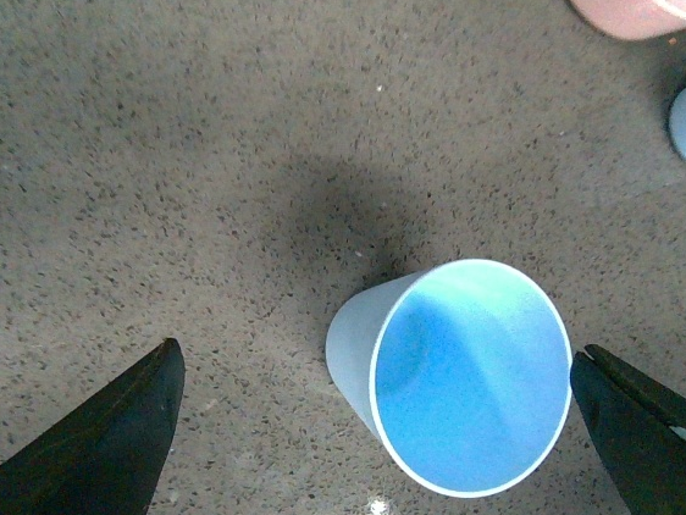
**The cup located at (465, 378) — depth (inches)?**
About 8.1 inches

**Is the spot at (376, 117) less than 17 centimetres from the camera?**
No

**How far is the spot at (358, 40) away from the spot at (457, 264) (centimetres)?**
About 14.7 centimetres

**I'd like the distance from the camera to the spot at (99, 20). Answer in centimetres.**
About 20.7 centimetres

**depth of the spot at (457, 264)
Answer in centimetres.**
About 15.4 centimetres

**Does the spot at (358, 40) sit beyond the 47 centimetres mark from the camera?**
No

